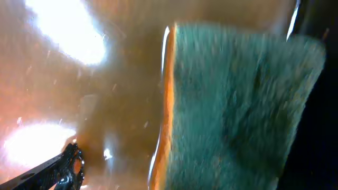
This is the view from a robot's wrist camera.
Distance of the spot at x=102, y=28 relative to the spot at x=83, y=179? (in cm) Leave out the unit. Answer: 8.6
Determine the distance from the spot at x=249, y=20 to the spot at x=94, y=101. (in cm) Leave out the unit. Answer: 8.9
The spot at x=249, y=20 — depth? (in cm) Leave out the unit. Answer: 8.5
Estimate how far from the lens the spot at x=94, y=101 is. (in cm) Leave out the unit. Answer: 9.0
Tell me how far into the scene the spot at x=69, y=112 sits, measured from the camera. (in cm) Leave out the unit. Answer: 9.0
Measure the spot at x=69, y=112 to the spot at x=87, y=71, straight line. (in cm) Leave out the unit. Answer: 2.4
